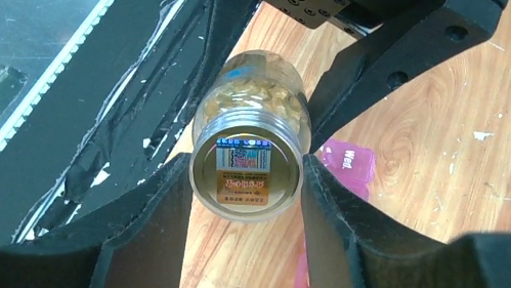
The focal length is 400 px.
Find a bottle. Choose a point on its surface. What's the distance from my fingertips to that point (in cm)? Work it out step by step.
Where the fingertips would meet: pixel (246, 165), depth ≈ 14.9 cm
Bottle: pixel (252, 120), depth ≈ 13.6 cm
Forward = object depth - fingertip depth = 13.6 - 14.9 = -1.3 cm
Right of the fingertips ≈ 0.2 cm
Down from the fingertips ≈ -1.7 cm
Total distance = √(forward² + right² + down²) = √((-1.3)² + 0.2² + (-1.7)²) = 2.1 cm
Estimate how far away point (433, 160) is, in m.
0.33
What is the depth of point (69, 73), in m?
0.33
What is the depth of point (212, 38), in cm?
16.9
